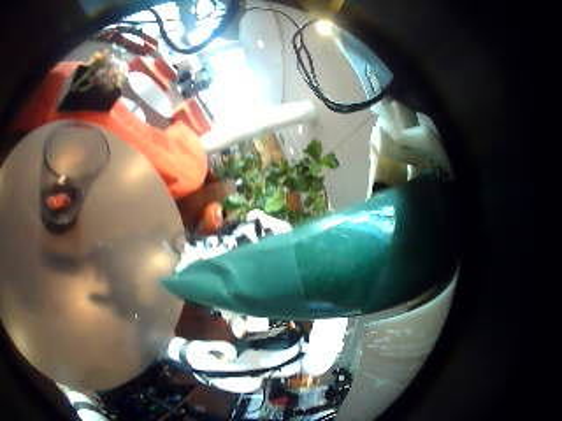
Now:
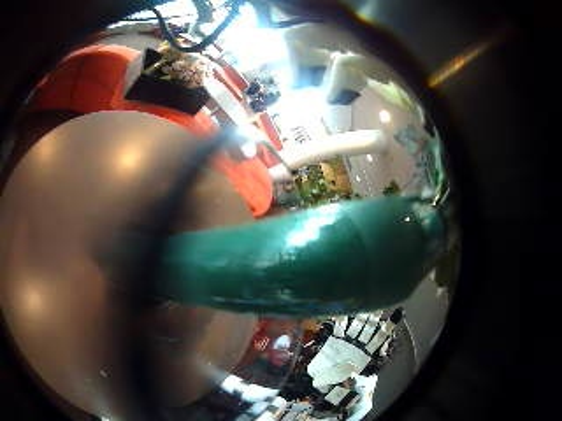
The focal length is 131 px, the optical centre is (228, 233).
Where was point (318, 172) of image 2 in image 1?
[249, 148]
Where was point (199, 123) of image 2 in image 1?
[113, 118]
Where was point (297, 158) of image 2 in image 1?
[225, 140]
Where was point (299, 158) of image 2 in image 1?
[226, 140]
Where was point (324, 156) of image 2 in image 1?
[251, 134]
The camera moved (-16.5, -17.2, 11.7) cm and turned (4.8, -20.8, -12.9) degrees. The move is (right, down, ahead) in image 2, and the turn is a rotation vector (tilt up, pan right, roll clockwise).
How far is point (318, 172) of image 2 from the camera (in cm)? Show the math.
In image 1: (249, 148)
Lens distortion: too large to triangulate
Estimated depth ≈ 356.6 cm
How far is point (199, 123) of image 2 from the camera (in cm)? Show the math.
In image 1: (113, 118)
Lens distortion: too large to triangulate
Estimated depth ≈ 54.9 cm
